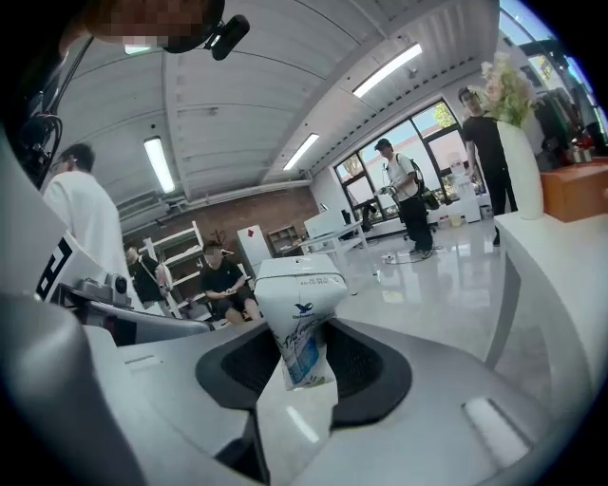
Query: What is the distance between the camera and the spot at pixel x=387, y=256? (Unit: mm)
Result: Close to 2203 mm.
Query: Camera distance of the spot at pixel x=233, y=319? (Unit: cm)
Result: I'd estimate 131.0 cm.
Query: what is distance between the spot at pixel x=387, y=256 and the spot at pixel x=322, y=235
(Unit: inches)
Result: I get 49.8 in.
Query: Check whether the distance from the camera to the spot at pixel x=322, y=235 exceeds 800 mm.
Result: Yes.
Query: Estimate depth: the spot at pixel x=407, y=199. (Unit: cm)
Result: The spot at pixel x=407, y=199 sits about 166.4 cm away.
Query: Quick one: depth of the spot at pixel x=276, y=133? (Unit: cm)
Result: Around 225.9 cm.
